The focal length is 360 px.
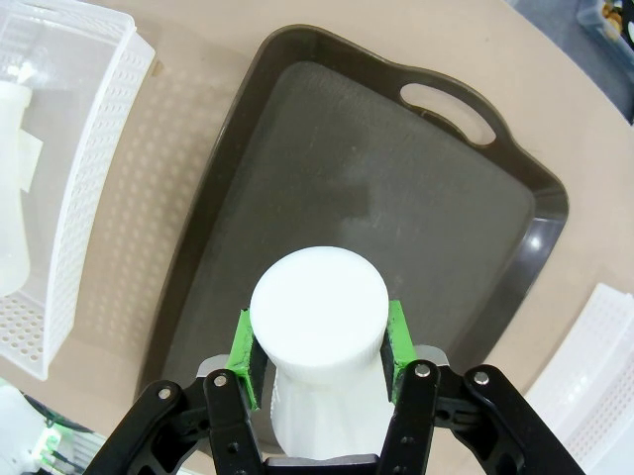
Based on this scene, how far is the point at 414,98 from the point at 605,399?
1.712 ft

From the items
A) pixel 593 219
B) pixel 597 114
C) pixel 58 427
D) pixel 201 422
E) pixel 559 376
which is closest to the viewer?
pixel 201 422

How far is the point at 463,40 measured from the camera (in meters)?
0.24

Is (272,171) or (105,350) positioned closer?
(272,171)

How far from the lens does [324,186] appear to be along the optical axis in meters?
0.27

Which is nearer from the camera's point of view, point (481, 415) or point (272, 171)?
point (481, 415)

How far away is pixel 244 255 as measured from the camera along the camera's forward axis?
28.1 centimetres

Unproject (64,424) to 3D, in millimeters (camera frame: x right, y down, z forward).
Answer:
(-464, 327, 483)

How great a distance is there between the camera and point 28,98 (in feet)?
0.67

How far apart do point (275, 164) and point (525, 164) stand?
20.3 centimetres

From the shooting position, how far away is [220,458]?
7.2cm

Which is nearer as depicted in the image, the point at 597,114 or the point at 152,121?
the point at 152,121

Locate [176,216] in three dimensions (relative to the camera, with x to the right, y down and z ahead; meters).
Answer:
(-0.112, -0.023, 0.270)

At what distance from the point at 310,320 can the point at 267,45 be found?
0.592 ft

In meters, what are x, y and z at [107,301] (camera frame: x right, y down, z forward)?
(-0.192, 0.051, 0.286)

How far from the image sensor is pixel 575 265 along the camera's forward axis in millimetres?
316

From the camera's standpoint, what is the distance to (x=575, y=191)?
0.952 feet

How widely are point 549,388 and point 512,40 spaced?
0.36 metres

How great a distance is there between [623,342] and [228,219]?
0.55m

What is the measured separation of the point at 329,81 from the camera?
24.6 centimetres

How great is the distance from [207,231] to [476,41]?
0.27m

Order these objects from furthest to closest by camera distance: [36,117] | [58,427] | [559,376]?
[58,427] > [559,376] > [36,117]

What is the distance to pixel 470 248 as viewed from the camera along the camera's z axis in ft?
0.97
